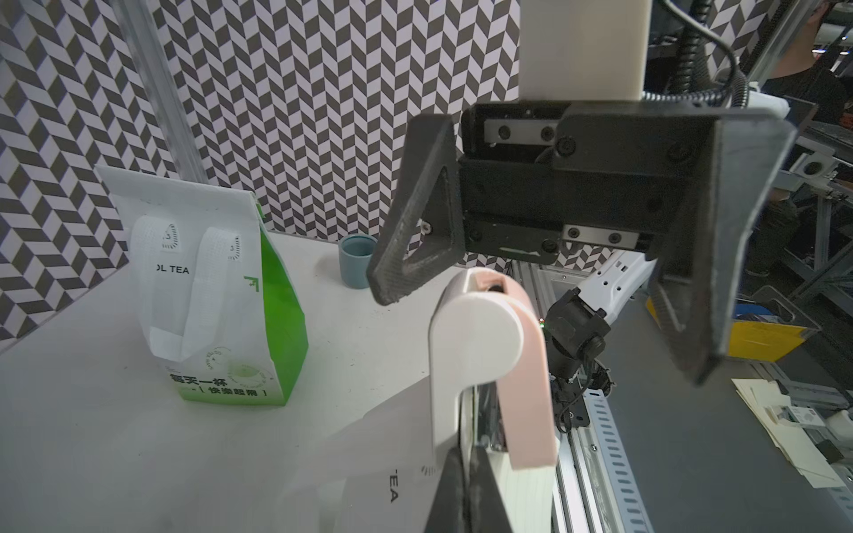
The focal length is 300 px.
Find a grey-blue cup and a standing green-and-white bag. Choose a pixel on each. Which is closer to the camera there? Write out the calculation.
Grey-blue cup: at (356, 260), depth ~ 53.8 cm
Standing green-and-white bag: at (217, 296), depth ~ 29.3 cm
Depths: 29.3 < 53.8
Closer to the camera: standing green-and-white bag
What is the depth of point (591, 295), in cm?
42.1
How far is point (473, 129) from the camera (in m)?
0.150
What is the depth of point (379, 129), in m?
0.590
